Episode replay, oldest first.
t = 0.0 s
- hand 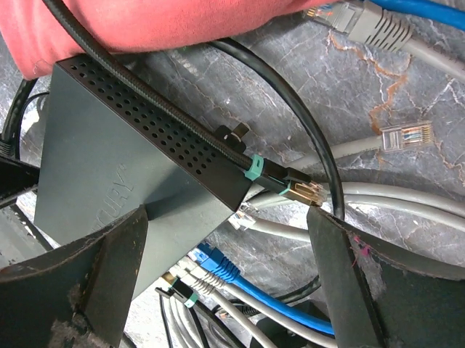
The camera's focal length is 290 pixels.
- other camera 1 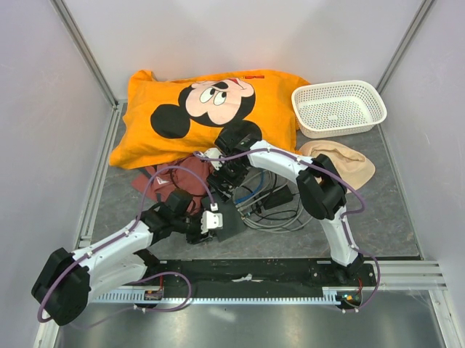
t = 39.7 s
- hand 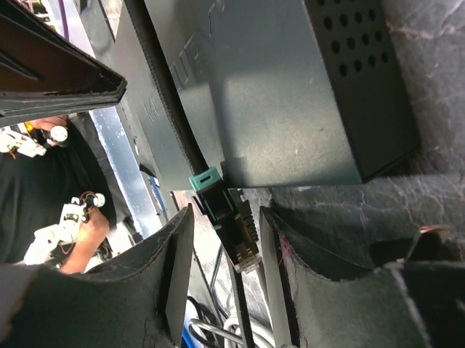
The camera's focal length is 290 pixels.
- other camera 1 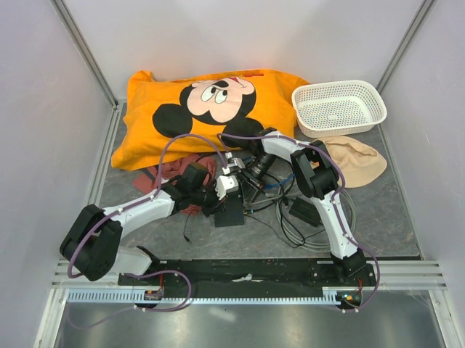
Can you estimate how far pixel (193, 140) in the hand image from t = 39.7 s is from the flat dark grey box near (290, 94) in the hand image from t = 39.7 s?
~4.9 cm.
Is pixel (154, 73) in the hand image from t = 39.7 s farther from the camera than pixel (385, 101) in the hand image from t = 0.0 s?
No.
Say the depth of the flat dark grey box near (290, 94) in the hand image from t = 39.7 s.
~6.6 cm.
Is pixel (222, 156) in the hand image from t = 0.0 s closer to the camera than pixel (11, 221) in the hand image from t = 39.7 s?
Yes.
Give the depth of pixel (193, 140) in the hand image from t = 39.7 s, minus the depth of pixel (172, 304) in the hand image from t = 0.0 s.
-13.7 cm.
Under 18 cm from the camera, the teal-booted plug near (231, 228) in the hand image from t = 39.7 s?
Yes.
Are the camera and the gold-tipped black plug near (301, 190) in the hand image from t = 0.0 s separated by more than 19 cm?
No.
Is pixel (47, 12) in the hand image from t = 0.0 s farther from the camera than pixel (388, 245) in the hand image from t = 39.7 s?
Yes.
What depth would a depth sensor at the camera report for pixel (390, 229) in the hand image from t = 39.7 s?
~8.9 cm.
